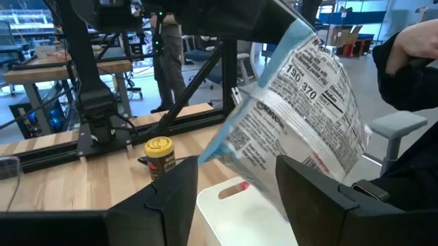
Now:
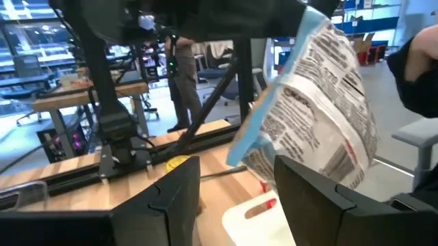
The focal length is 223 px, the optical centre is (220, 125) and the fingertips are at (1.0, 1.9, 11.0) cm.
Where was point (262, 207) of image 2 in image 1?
[236, 188]
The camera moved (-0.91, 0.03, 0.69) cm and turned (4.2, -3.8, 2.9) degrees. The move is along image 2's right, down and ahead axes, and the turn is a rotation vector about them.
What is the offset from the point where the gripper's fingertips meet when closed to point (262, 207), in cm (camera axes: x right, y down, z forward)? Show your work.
In image 1: (236, 188)
Lens distortion: small
Corrected for the turn = (236, 188) rotated by (-4.2, 3.8, -2.9) degrees = (255, 205)
Parallax in x = 255 - 262 = -7 px, too small to triangulate
Depth ≈ 33.6 cm
Right of the camera ≈ 6.4 cm
Down from the camera ≈ 12.5 cm
From the fingertips = (right, down, depth) - fingertips = (6.4, 12.5, 33.6) - (1.0, 1.9, 11.0) = (5.4, 10.6, 22.6) cm
Between the fingers? no
